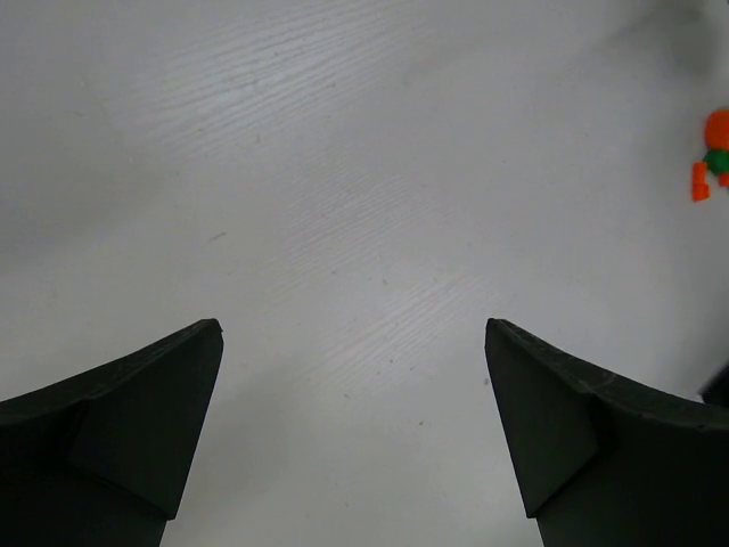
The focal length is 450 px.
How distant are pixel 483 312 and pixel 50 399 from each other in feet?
1.095

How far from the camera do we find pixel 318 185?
30.3 centimetres

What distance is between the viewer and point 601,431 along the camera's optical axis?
0.250 ft

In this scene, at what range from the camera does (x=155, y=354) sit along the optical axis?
10.9 centimetres

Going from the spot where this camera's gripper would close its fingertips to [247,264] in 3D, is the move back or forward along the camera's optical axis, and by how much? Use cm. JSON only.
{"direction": "forward", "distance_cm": 14.0}

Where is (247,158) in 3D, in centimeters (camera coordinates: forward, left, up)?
(28.2, 7.6, 7.7)

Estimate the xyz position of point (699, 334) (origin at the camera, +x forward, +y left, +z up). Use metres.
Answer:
(0.519, -0.391, -0.064)

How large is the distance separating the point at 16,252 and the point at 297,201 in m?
0.159

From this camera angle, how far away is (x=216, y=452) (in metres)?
0.294

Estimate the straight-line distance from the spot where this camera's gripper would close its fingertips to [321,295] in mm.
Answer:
166

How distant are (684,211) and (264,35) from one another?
1.516 feet

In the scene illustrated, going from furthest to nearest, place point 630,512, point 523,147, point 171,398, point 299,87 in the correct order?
point 523,147
point 299,87
point 171,398
point 630,512

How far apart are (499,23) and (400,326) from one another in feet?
0.827

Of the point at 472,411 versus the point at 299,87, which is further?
the point at 472,411

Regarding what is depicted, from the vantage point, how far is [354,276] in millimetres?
322

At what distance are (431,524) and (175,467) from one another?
0.326 meters

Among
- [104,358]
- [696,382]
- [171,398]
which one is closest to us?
[171,398]

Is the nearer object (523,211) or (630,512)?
(630,512)

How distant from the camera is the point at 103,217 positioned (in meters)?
0.251

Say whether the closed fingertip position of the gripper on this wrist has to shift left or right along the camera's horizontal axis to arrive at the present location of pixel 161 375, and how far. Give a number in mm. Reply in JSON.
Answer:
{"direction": "left", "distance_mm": 45}

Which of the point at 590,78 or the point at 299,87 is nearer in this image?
the point at 299,87

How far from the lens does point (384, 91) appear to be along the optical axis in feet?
1.035

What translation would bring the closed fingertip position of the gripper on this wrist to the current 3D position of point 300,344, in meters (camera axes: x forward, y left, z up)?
(0.161, 0.041, -0.029)

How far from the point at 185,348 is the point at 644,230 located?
476 millimetres

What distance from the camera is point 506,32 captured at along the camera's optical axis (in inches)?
13.94

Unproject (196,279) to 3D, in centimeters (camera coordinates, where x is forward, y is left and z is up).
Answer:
(27.7, 10.7, 0.0)

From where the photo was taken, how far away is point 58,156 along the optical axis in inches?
9.43
